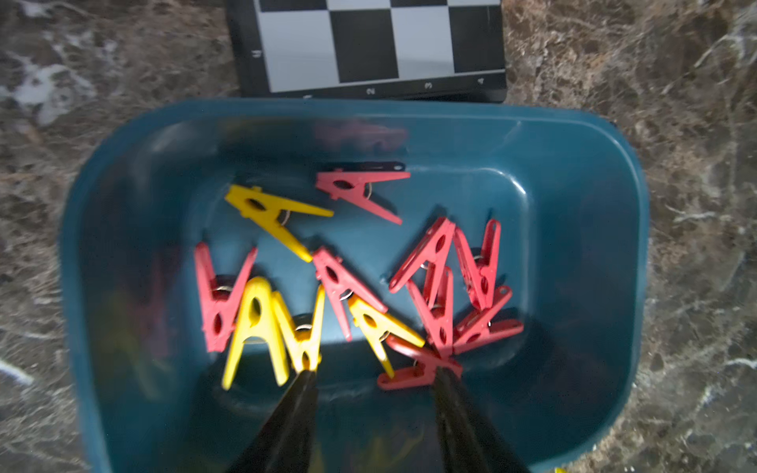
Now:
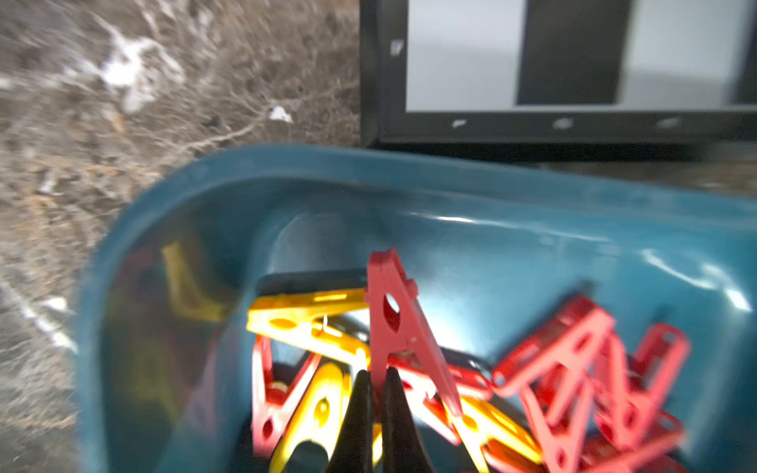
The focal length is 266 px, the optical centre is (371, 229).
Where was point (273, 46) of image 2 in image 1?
[171, 64]
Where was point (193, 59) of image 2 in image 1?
[103, 78]
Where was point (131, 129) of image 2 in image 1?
[47, 138]
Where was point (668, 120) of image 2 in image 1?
[427, 84]
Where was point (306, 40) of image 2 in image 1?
[197, 58]
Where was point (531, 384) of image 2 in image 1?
[414, 281]
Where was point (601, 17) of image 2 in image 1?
[377, 30]
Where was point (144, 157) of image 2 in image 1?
[63, 160]
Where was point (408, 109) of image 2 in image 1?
[272, 91]
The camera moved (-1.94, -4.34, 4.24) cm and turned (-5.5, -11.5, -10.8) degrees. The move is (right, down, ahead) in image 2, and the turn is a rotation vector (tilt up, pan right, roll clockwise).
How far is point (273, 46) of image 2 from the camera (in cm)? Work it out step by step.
In image 1: (171, 64)
Lens distortion: small, but non-square pixels can throw off triangulation
Estimated depth ≈ 10.5 cm
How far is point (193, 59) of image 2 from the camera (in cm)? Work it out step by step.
In image 1: (103, 78)
Lens distortion: small, but non-square pixels can throw off triangulation
Estimated depth ≈ 10.7 cm
